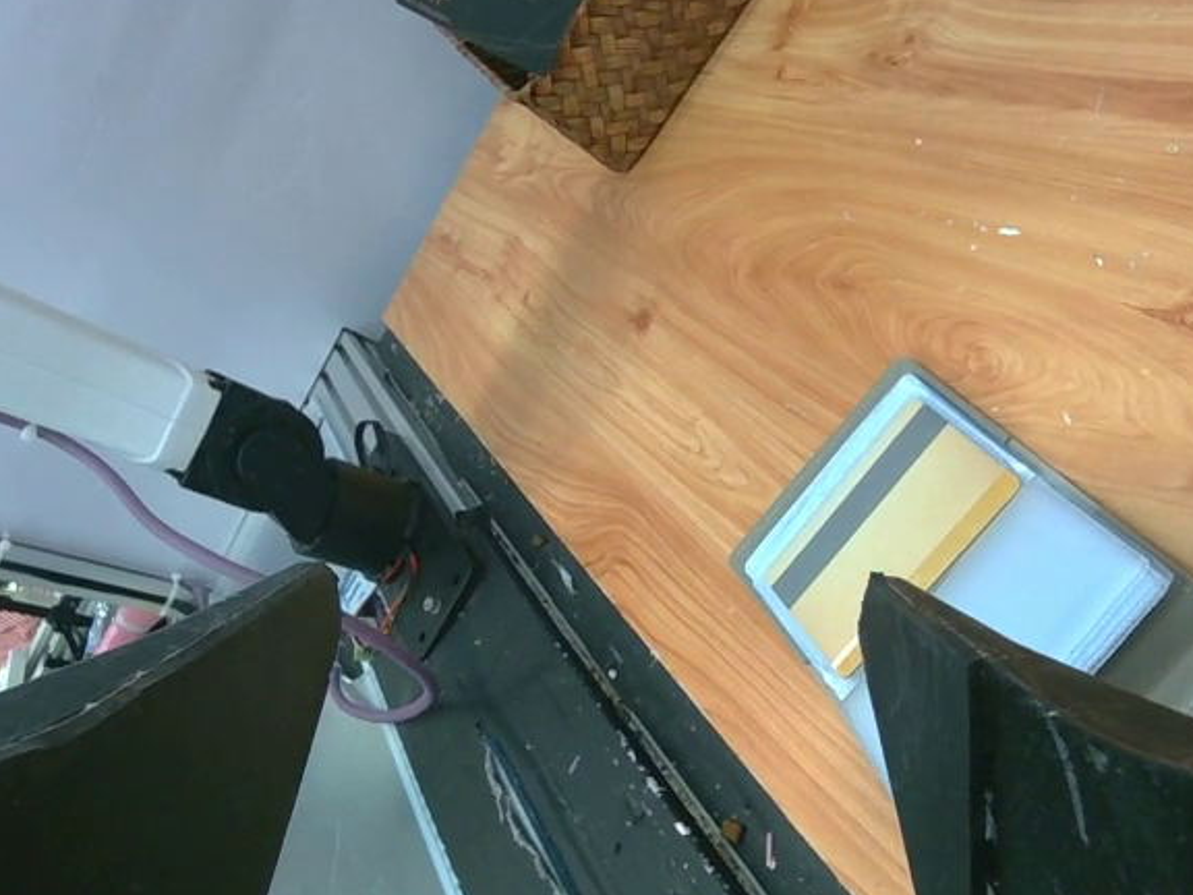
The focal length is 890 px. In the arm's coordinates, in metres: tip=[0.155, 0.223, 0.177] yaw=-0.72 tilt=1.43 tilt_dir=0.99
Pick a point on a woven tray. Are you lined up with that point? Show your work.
Woven tray: at (649, 30)
Going straight down, the gripper lands at: (1037, 739)
Offset right in the image ≈ -0.107 m
Offset up in the image ≈ 0.385 m
Image right, in the arm's axes = (cos(yaw), sin(yaw)) = (cos(-0.72), sin(-0.72)) = (0.752, -0.659)
Image up, in the arm's axes = (-sin(yaw), cos(yaw)) = (0.659, 0.752)
Move = offset right × image right + offset up × image up = -0.107 × (0.752, -0.659) + 0.385 × (0.659, 0.752) = (0.173, 0.360) m
New position = tip + move = (0.155, 0.223) + (0.173, 0.360) = (0.328, 0.583) m
Length of the move = √(0.173² + 0.360²) = 0.399 m
Lined up (within 0.02 m)? 0.399 ≥ 0.02, so no
